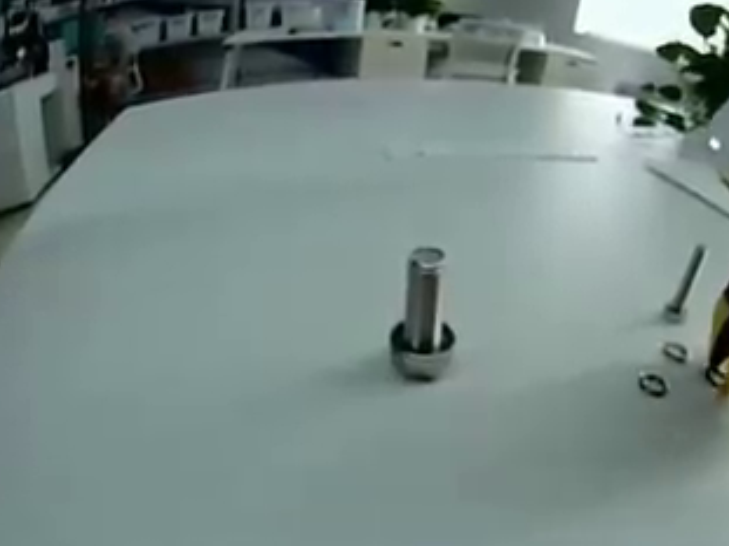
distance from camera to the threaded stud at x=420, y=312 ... 0.250 metres
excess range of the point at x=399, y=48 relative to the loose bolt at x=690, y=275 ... 2.457 metres
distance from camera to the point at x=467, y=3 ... 4.597 metres
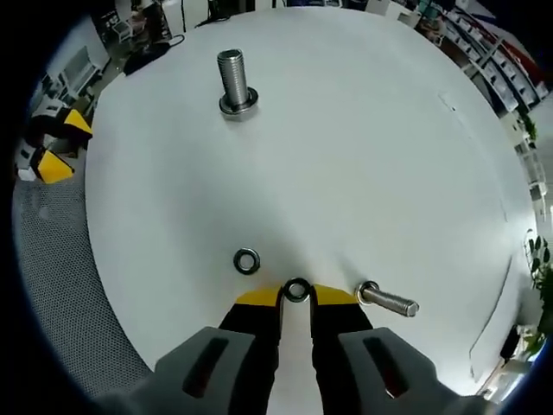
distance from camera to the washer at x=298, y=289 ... 0.125 metres
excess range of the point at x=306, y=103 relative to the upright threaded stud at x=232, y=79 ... 0.051 metres
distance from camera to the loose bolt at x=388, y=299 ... 0.086 metres
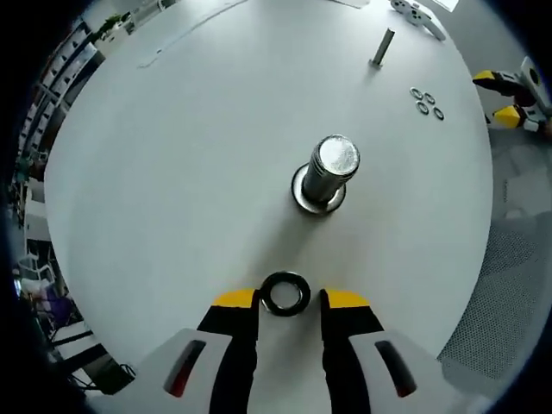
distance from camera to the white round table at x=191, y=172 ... 0.137 metres
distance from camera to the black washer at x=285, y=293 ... 0.125 metres
